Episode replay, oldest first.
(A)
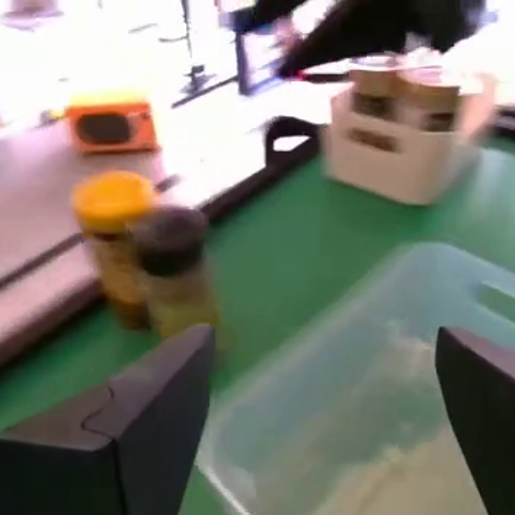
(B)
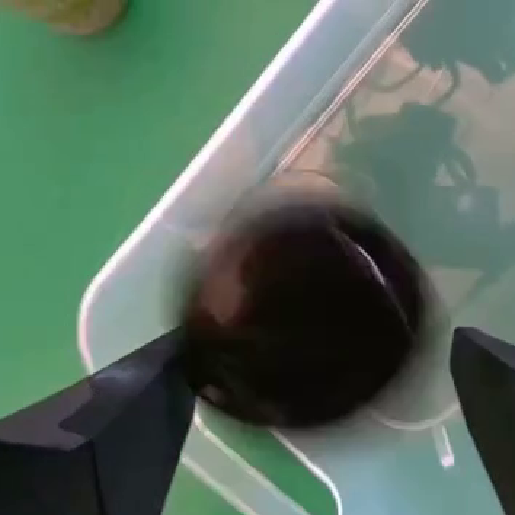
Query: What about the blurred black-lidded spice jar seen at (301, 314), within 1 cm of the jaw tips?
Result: no
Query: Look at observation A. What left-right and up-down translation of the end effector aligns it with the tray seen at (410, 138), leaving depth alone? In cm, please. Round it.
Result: 10 right, 2 up
